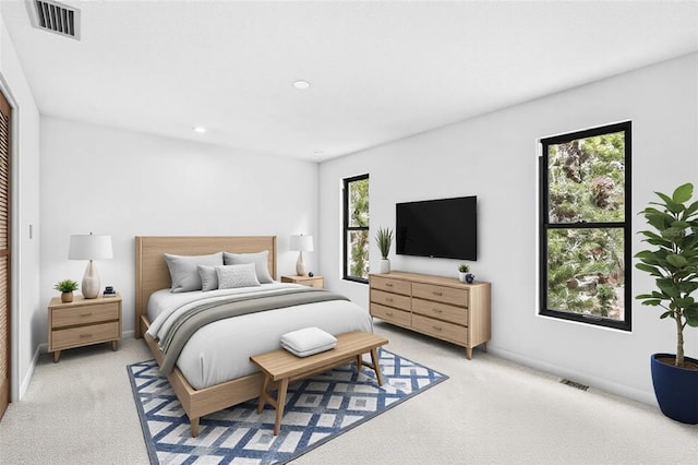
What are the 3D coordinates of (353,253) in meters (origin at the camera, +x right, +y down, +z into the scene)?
(0.08, 0.35, 5.72)

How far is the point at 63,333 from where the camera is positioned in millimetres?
3432

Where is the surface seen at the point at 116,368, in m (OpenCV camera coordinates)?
(-2.19, 1.28, 3.30)

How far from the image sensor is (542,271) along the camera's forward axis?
132 inches

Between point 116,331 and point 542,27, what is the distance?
15.0 ft

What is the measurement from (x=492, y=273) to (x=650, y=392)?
1.51 meters

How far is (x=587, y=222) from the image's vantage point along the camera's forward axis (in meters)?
3.10

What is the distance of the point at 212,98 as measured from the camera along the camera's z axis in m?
3.27

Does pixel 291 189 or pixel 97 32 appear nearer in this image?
pixel 97 32

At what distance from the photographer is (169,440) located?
7.06 feet

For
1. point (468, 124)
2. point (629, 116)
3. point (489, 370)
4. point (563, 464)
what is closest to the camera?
point (563, 464)

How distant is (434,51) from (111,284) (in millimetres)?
4251

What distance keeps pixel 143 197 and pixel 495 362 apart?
14.6ft

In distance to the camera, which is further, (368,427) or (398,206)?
(398,206)

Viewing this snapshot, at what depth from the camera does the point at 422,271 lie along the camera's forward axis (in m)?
4.45

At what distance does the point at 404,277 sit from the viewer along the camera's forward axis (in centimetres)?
417

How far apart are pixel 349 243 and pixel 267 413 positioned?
3.52 metres

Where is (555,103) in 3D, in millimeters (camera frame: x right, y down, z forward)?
(1868, -1168, 3174)

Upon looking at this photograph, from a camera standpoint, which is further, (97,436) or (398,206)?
(398,206)

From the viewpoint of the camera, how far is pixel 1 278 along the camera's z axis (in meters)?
2.44

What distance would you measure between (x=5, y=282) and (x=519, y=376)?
4.17 meters

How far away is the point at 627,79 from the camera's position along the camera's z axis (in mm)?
2752

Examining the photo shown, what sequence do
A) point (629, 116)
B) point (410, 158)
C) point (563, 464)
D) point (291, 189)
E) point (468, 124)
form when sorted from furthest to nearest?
point (291, 189) > point (410, 158) > point (468, 124) > point (629, 116) > point (563, 464)
